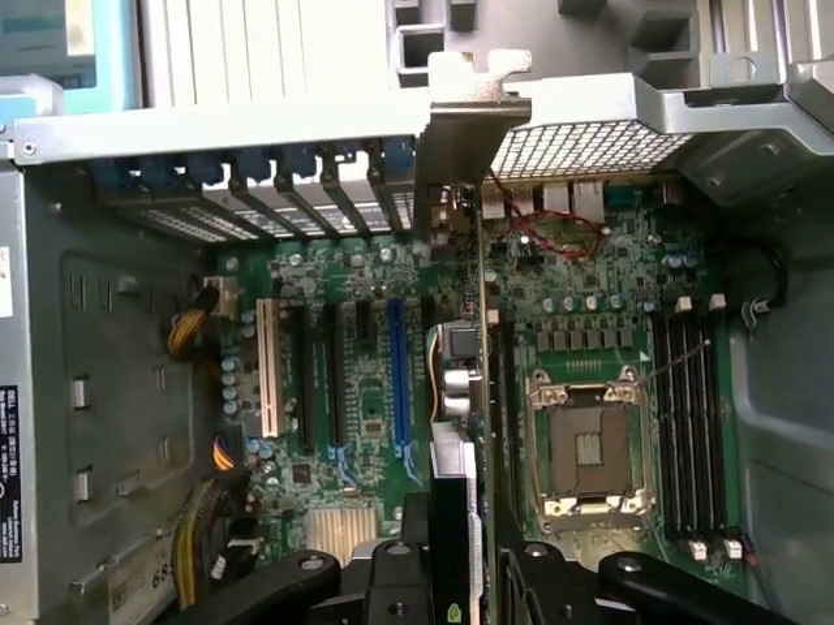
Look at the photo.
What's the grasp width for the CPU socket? 0.073 m
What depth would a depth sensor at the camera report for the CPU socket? 0.319 m
